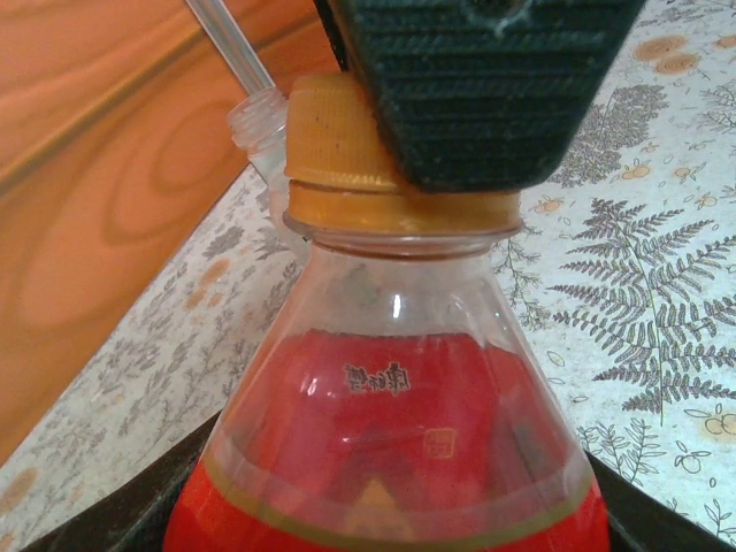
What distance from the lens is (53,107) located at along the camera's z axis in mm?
535

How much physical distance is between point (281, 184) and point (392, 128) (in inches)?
8.98

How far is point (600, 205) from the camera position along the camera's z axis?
0.30 metres

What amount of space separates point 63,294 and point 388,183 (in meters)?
0.59

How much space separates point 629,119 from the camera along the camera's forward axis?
13.55 inches

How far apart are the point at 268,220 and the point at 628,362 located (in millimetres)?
416

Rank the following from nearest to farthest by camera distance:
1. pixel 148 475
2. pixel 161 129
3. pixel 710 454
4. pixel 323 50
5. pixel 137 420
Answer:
pixel 148 475
pixel 710 454
pixel 137 420
pixel 161 129
pixel 323 50

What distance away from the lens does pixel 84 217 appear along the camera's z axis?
21.93 inches

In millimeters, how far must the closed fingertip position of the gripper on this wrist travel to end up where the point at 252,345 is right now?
295

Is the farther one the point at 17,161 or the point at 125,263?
the point at 125,263

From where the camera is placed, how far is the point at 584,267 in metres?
0.27

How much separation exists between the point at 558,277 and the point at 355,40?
0.834 ft

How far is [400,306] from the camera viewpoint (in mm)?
74

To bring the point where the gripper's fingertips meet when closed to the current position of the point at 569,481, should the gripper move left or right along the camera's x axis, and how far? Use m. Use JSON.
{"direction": "right", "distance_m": 0.027}

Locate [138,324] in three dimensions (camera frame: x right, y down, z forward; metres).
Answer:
(-0.261, 0.057, 0.507)

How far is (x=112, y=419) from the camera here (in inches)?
15.62

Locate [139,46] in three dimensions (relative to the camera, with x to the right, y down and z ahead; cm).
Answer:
(-32.2, -32.1, 62.5)

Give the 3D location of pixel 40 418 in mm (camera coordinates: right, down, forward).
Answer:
(-347, 151, 469)

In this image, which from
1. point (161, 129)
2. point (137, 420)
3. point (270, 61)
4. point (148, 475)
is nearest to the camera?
point (148, 475)

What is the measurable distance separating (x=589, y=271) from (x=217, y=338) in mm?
309

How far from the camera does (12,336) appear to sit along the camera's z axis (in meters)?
0.49

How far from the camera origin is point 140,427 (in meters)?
0.37

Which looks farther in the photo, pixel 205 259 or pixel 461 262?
pixel 205 259

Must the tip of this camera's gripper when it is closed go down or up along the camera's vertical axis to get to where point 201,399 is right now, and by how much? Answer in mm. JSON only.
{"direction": "down", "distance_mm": 66}

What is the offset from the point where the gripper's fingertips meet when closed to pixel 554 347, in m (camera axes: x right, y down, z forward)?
(0.098, 0.006, 0.145)

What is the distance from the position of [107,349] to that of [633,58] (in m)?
0.61

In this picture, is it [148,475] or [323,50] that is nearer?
[148,475]
